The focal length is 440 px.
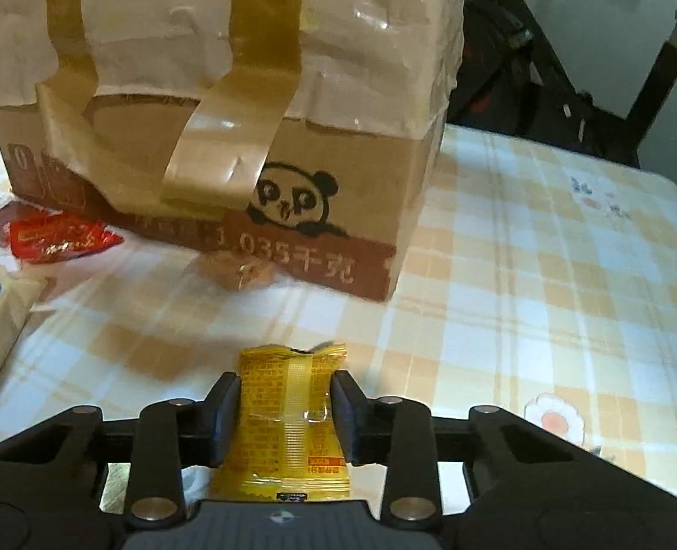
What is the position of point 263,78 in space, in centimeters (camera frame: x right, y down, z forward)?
(-2.6, -7.3, 15.0)

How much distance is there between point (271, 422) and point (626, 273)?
245 mm

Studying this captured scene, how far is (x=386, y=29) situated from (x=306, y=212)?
0.087 m

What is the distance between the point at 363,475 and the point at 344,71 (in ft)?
0.450

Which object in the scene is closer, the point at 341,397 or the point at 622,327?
the point at 341,397

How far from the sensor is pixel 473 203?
11.58 inches

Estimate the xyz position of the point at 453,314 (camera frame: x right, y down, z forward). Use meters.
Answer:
(0.056, 0.019, 0.210)

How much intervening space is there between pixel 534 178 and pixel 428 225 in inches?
5.43

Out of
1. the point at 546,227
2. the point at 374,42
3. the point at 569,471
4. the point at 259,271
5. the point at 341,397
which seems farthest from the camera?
the point at 546,227

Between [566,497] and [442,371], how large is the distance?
0.419ft

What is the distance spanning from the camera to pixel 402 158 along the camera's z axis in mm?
162

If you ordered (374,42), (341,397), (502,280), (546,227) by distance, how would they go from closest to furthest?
(341,397) < (374,42) < (502,280) < (546,227)

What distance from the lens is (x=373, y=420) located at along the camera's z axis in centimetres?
9.6

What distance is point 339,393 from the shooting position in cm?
11.8

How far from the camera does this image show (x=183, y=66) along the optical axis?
160 millimetres

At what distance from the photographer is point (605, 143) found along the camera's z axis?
0.910 metres

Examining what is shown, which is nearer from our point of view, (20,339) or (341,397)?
(341,397)

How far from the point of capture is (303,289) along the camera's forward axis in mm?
216

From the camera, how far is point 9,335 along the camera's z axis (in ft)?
0.538

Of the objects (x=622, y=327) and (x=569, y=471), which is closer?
(x=569, y=471)

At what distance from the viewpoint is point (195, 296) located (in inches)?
8.21

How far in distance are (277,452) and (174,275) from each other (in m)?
0.128

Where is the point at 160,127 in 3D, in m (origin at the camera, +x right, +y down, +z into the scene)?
(-0.081, -0.069, 0.184)
